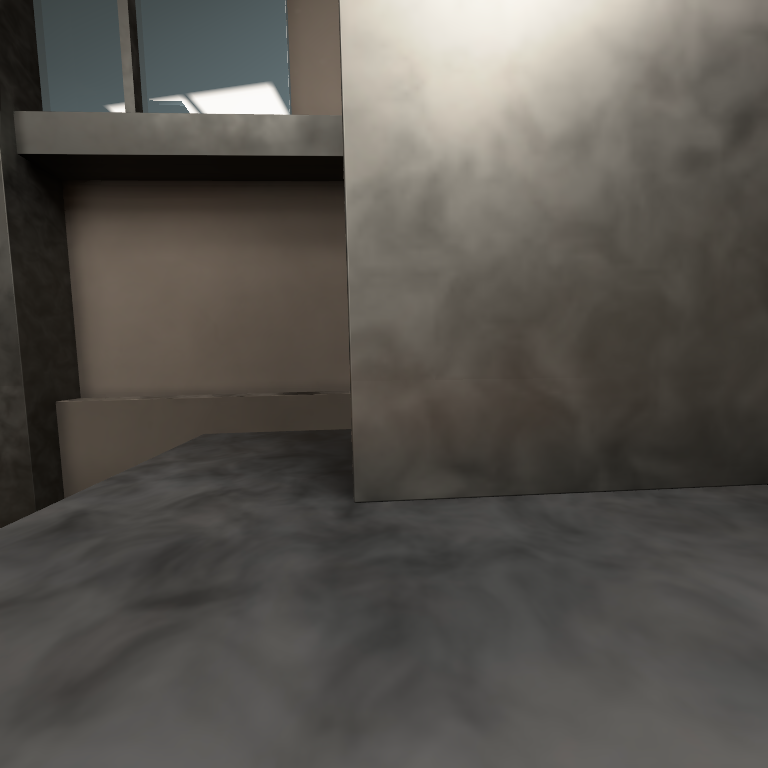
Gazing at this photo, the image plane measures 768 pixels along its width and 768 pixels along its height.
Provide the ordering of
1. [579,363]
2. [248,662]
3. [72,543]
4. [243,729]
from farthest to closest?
[579,363]
[72,543]
[248,662]
[243,729]

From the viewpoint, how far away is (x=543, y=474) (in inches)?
11.09

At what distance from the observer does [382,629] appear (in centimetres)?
14.7

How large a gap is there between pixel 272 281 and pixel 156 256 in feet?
1.305

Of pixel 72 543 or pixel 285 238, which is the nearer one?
pixel 72 543

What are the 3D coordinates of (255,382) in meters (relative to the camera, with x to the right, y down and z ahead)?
(-0.458, -0.005, 1.248)

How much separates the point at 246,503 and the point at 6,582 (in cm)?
13.1

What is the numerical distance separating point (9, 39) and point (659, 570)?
5.987 feet

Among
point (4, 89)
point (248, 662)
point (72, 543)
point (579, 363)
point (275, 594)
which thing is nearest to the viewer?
point (248, 662)

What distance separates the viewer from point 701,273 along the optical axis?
0.277 m

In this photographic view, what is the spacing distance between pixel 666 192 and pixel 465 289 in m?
0.174

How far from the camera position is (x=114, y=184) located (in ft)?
3.858

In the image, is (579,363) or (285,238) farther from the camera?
(285,238)

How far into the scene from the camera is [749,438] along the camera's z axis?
11.39 inches

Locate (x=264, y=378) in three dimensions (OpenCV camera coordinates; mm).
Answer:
(-426, -20, 1249)

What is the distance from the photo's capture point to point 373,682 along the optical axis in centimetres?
12.3

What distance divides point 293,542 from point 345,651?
0.304 ft

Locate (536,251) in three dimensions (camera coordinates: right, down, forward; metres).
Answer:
(0.117, -0.102, 0.269)

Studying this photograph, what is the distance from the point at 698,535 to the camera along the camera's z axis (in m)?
0.216

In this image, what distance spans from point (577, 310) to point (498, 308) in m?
0.063

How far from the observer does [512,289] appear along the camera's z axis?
0.885 ft

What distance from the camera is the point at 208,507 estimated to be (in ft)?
0.902

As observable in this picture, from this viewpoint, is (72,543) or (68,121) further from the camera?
(68,121)
